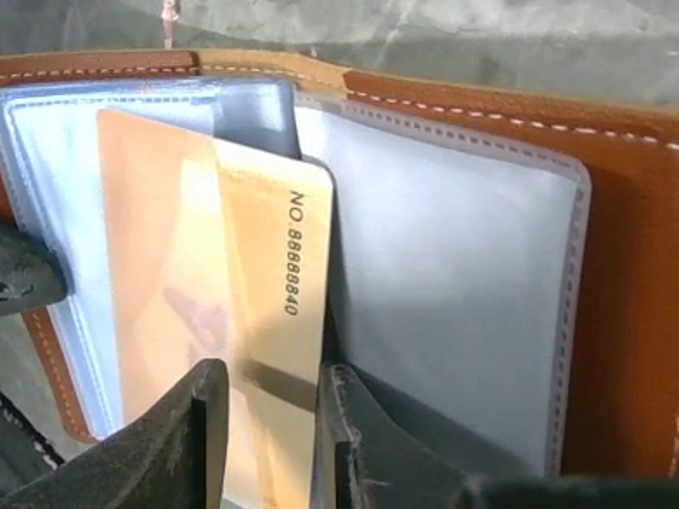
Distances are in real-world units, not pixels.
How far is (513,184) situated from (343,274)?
40 mm

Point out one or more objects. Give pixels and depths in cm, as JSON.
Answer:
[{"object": "gold-orange credit card", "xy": [213, 291], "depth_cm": 14.9}]

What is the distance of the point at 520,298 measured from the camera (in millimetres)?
107

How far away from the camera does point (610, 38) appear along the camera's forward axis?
9.7 centimetres

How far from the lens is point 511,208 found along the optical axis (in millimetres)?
103

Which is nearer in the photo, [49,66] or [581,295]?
[581,295]

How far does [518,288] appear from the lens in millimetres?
107

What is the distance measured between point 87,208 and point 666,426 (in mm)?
117

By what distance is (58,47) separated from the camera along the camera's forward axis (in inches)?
7.26

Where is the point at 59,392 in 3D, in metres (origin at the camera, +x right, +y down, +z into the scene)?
(-0.073, 0.036, 0.192)

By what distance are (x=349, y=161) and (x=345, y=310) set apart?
0.029 metres

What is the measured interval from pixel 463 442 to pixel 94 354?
0.316 ft

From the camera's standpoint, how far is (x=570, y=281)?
100 millimetres

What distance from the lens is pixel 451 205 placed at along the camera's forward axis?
110 mm

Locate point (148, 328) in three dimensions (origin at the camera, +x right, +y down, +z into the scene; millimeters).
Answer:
(-42, 16, 164)

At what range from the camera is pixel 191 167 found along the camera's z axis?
0.138m

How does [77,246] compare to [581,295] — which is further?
[77,246]
